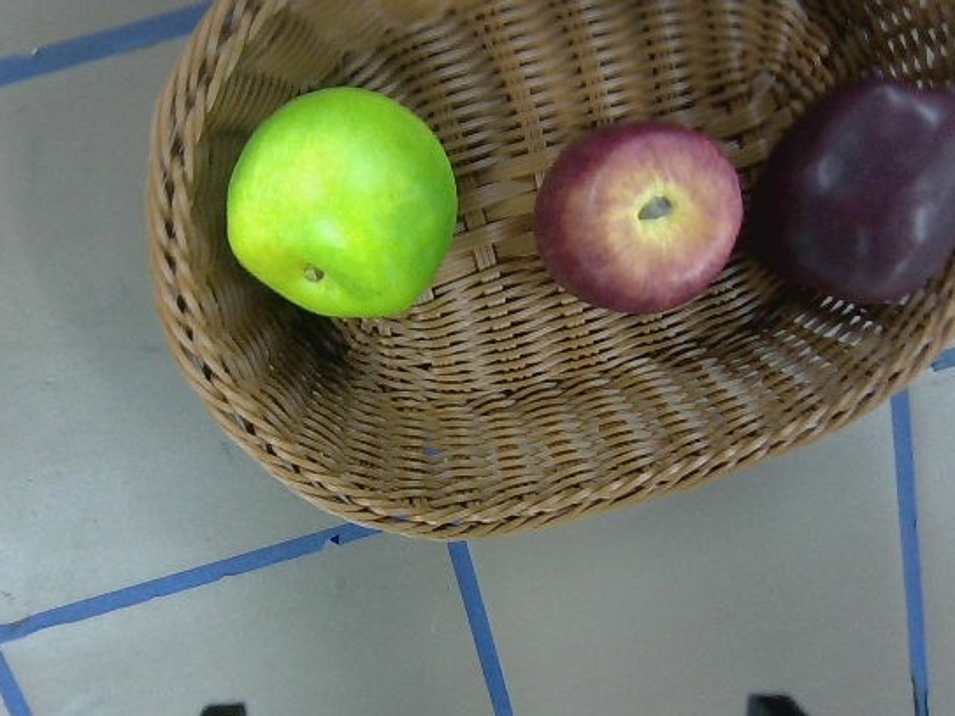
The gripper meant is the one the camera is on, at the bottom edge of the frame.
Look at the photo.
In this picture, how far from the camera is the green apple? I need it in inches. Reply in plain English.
Around 10.4 inches.
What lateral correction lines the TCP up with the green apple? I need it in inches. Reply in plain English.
For the green apple: 1.6 inches to the left.
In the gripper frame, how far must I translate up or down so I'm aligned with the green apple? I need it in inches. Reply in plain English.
Target offset 4.6 inches up.
